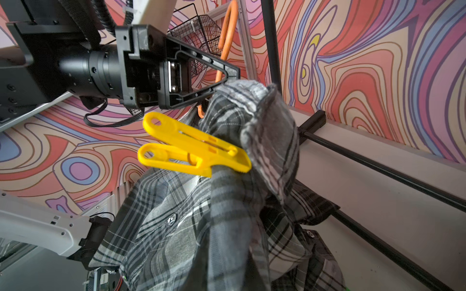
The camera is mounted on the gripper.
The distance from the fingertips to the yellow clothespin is 5.5 centimetres.
